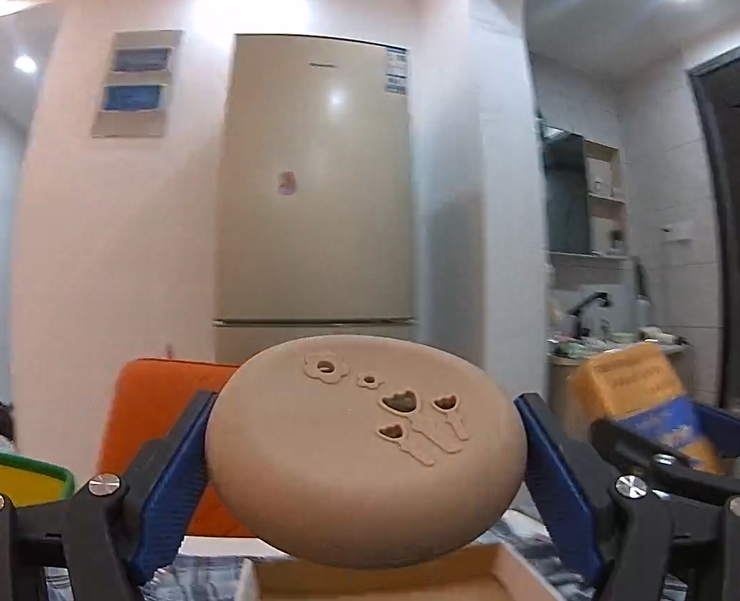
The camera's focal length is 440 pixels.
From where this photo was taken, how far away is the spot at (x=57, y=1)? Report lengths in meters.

1.29 metres.

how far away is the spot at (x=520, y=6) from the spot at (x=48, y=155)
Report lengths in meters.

1.96 metres.

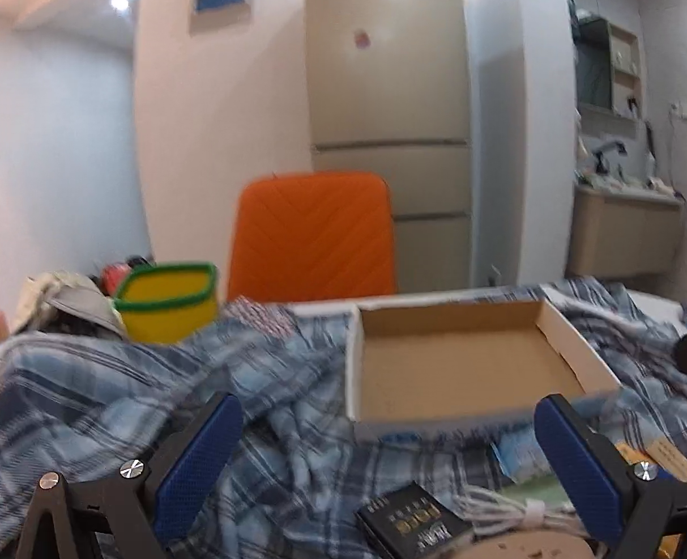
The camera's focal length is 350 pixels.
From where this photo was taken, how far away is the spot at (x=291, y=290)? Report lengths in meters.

0.73 metres.

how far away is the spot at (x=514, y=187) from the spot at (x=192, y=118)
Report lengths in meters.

1.47 metres.

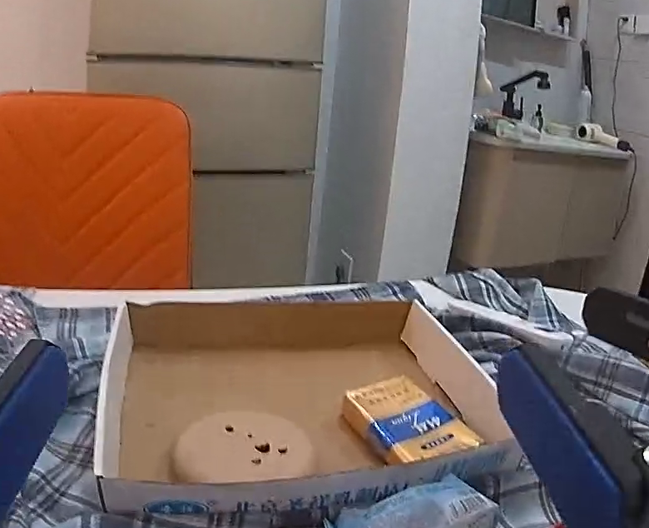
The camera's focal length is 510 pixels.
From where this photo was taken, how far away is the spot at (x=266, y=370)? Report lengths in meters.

0.38 metres.

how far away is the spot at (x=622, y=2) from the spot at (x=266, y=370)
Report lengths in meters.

2.21 metres.

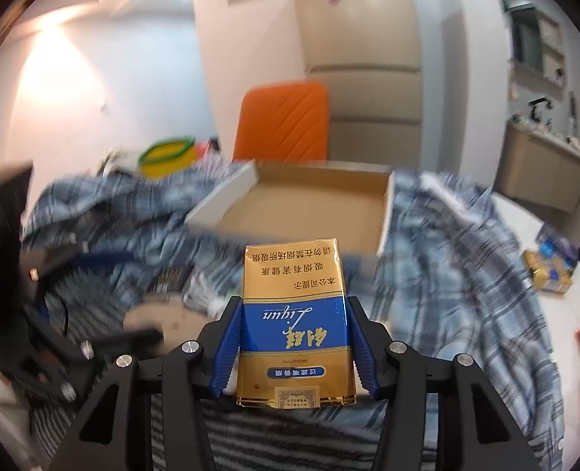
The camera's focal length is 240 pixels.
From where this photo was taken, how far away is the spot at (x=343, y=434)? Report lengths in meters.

0.10 metres.

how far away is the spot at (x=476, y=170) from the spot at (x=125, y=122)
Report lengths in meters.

3.17 metres.

